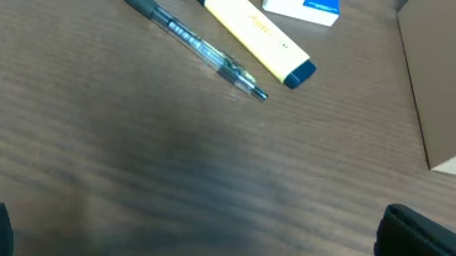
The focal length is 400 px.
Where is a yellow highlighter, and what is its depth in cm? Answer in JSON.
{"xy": [255, 30], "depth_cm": 25.5}
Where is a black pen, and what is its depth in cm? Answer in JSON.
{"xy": [140, 1], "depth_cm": 25.5}
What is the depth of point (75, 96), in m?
0.219
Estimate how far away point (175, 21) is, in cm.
25.2
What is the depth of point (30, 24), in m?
0.238
